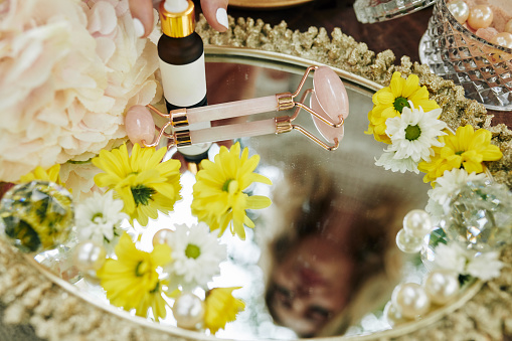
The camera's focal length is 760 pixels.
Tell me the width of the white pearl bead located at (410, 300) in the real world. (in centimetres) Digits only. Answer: 2.1
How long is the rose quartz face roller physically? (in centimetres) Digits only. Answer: 14.0
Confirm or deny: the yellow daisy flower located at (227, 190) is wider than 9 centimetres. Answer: No
